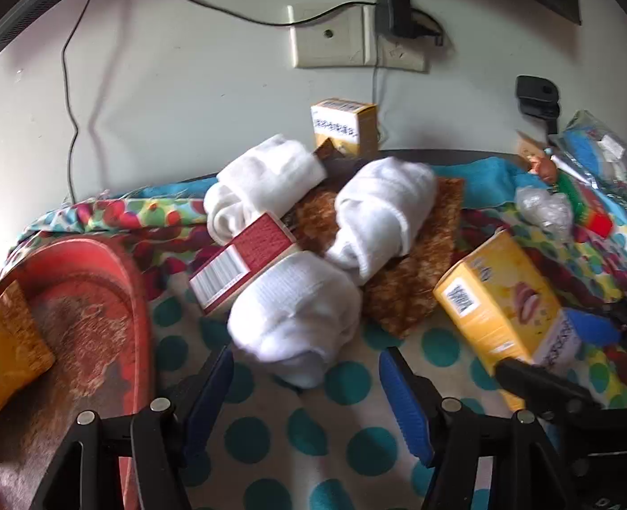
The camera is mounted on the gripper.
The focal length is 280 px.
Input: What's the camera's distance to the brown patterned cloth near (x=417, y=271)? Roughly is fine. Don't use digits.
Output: one hundred forty-three millimetres
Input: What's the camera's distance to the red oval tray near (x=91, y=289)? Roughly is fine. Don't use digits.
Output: one hundred seventy-two millimetres
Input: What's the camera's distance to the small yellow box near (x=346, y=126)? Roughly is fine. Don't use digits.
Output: one hundred ninety-six millimetres
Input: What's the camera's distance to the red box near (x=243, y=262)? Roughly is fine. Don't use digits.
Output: one hundred thirty-two millimetres
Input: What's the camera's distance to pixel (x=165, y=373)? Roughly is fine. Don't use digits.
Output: one hundred twenty-five millimetres
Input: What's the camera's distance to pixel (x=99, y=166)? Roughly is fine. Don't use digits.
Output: two hundred fifty-three millimetres
